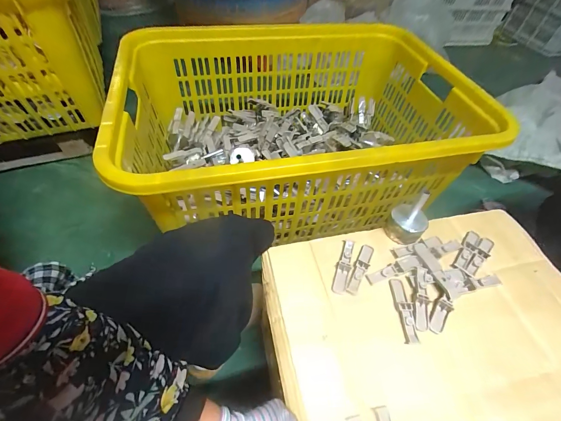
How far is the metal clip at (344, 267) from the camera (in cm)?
47.0
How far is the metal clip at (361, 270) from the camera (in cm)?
46.6
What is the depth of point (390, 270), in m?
0.46
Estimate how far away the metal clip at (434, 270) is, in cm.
45.5
